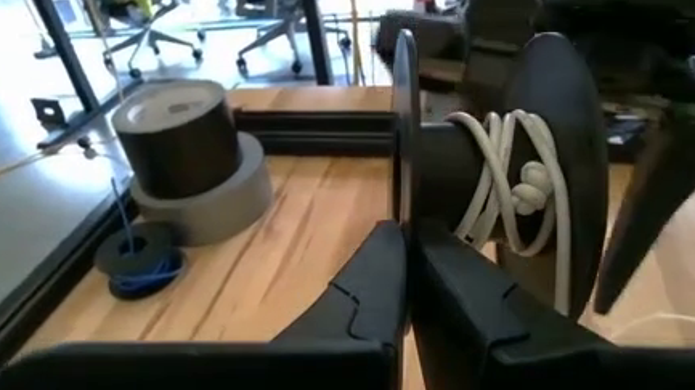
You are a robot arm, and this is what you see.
Would you mind estimating how wide the black spool at (172, 121) is? (in cm)
Around 9.9 centimeters

